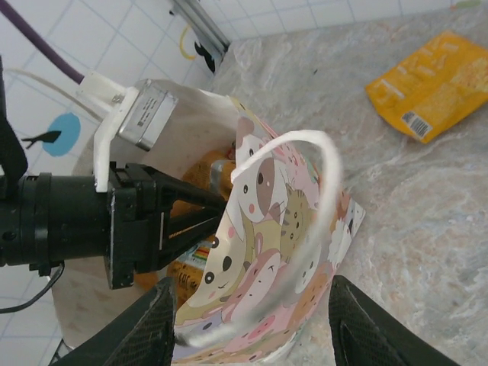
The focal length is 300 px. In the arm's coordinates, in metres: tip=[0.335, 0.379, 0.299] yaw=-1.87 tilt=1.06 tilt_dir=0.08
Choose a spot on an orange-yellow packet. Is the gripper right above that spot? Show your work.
Orange-yellow packet: pixel (438, 85)
Where the gripper would land: (405, 328)
Gap right in the image ≈ 0.101 m
Gap up in the image ≈ 0.264 m
Image right, in the arm's axes = (cos(yaw), sin(yaw)) = (cos(-1.87), sin(-1.87)) = (-0.295, -0.956)
Image up, in the arm's axes = (-sin(yaw), cos(yaw)) = (0.956, -0.295)
Move = gap right × image right + gap up × image up = 0.101 × (-0.295, -0.956) + 0.264 × (0.956, -0.295) = (0.223, -0.174) m
Goal = tip + move = (0.335, 0.379) + (0.223, -0.174) = (0.558, 0.205) m
Length of the move = √(0.223² + (-0.174)²) = 0.283 m
Lined up (within 0.02 m)? 0.283 ≥ 0.02, so no
